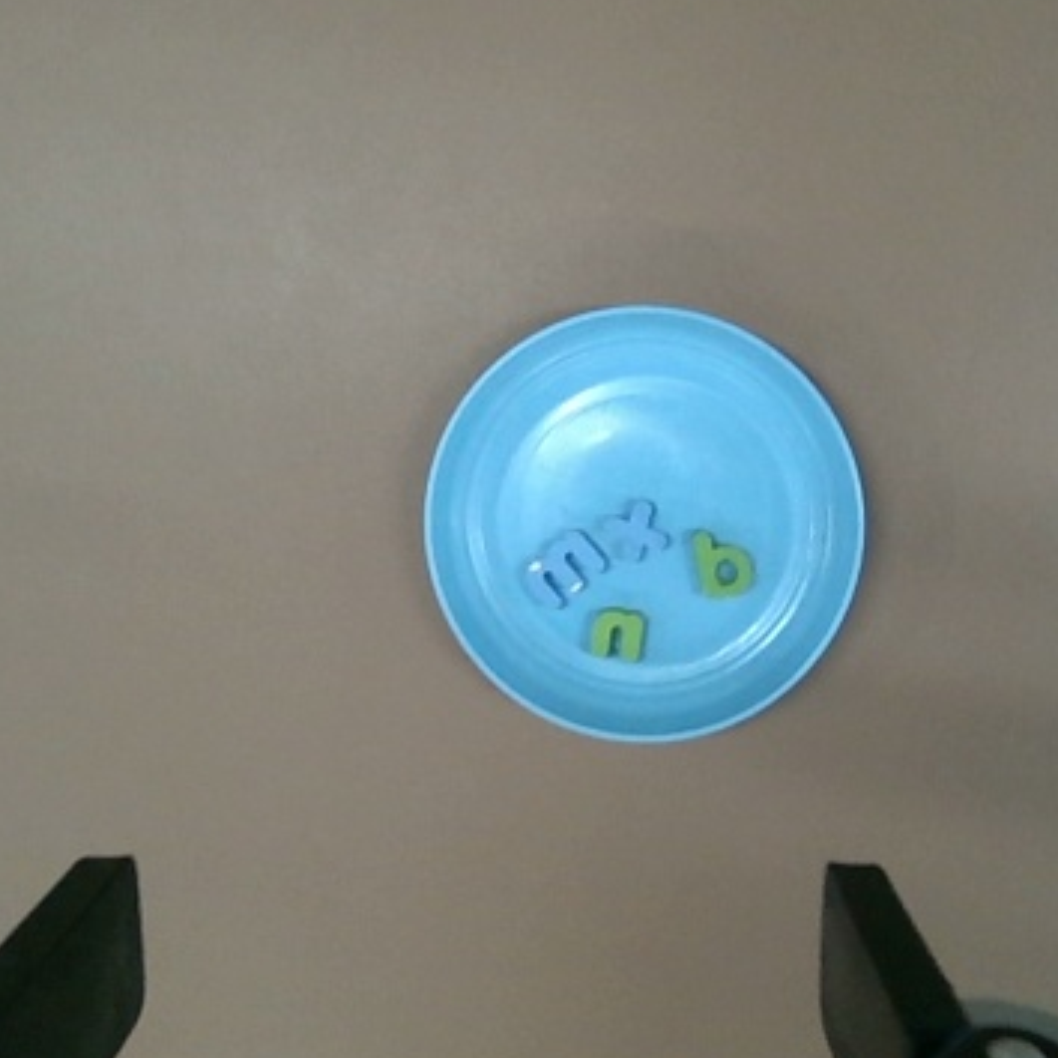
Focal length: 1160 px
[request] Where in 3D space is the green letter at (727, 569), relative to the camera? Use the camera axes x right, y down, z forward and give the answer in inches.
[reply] (3.2, 1.4, 21.4)
